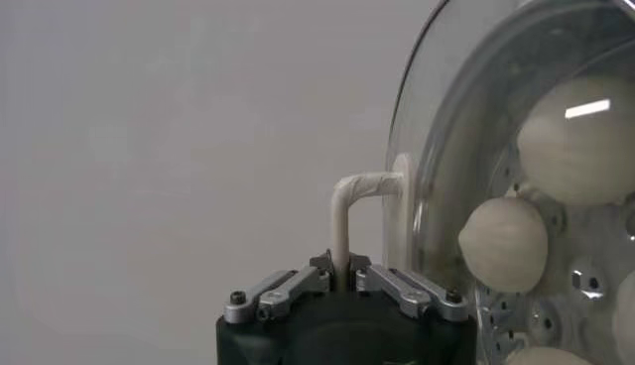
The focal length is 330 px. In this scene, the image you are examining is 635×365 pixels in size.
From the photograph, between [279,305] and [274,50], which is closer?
[279,305]

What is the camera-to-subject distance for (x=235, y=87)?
51.9 cm

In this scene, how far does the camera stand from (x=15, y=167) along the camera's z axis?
1.604 ft

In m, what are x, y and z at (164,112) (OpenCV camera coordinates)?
(-0.241, -0.111, 0.506)

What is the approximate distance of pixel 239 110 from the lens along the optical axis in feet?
1.694

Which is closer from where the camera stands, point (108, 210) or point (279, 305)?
point (279, 305)

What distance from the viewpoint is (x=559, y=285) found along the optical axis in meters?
0.226

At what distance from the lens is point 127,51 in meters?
0.509

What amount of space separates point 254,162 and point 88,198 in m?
0.254

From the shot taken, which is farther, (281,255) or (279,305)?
(281,255)

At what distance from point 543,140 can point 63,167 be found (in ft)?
1.968

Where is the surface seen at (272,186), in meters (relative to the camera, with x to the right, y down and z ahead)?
(-0.073, 0.005, 0.511)

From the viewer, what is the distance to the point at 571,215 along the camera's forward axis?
0.223 metres

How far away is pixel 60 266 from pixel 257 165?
329 millimetres

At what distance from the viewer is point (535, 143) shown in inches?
7.61

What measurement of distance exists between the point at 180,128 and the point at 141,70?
4.34 inches

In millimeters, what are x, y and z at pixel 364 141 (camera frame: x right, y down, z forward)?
(73, -68, 526)

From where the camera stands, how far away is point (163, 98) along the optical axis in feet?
1.664

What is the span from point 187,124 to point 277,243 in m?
0.232

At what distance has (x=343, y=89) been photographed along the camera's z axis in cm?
52.9

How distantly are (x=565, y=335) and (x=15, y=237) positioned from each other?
0.676 meters
